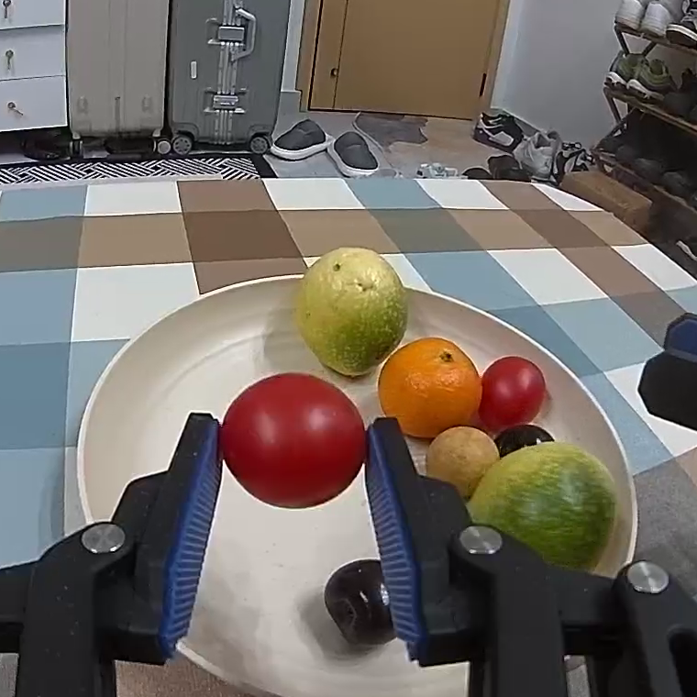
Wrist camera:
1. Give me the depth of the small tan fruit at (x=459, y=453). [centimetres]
18 centimetres
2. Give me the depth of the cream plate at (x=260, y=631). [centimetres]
14 centimetres
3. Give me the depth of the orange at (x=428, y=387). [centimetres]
20 centimetres
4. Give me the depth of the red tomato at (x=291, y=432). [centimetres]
11 centimetres
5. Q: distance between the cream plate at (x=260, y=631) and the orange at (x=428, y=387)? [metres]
0.10 metres
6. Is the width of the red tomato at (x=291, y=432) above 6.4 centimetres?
no
